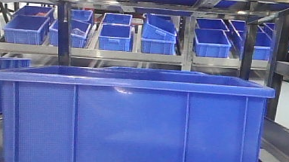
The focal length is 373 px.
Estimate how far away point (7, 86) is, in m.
0.614
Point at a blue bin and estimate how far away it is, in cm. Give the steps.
Pixel: (131, 123)
Endpoints: (3, 118), (262, 125)
Apparent size = sqrt((262 - 3)^2 + (125 - 118)^2) = 259 px
Physical size: about 43.6 cm
Depth = focal length * physical size / apparent size = 373 * 43.6 / 259 = 62.8 cm
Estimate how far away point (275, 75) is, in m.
1.290
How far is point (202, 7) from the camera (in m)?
1.096
